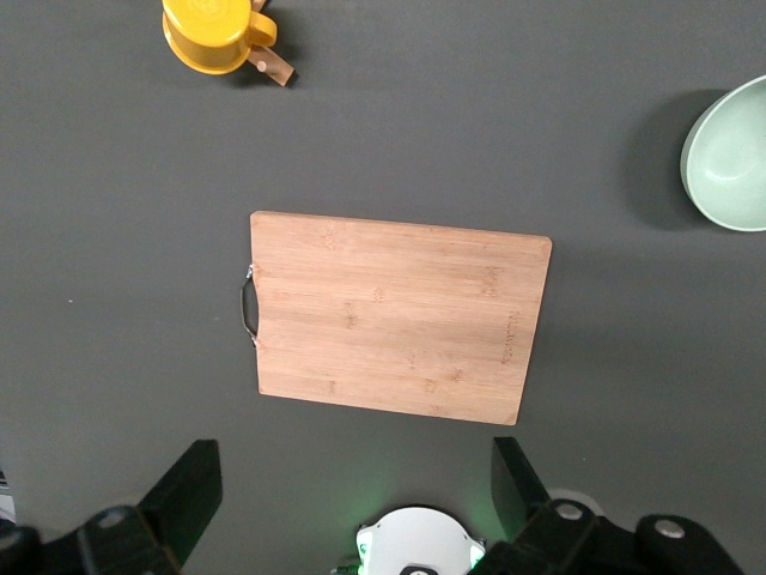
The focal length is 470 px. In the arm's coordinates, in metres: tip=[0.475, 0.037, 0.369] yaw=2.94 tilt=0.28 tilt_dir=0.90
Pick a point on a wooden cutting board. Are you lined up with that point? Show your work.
Wooden cutting board: at (405, 318)
Spot straight below the gripper: (420, 238)
Offset right in the image ≈ -0.017 m
Offset up in the image ≈ -0.095 m
Image right, in the arm's axes = (cos(yaw), sin(yaw)) = (cos(2.94), sin(2.94)) = (-0.980, 0.200)
Image up, in the arm's axes = (-sin(yaw), cos(yaw)) = (-0.200, -0.980)
Move = offset right × image right + offset up × image up = -0.017 × (-0.980, 0.200) + (-0.095) × (-0.200, -0.980) = (0.036, 0.090) m
Target = tip + move = (0.475, 0.037) + (0.036, 0.090) = (0.511, 0.127) m
Length of the move = √(0.036² + 0.090²) = 0.097 m
Lined up (within 0.02 m)? 0.097 ≥ 0.02, so no
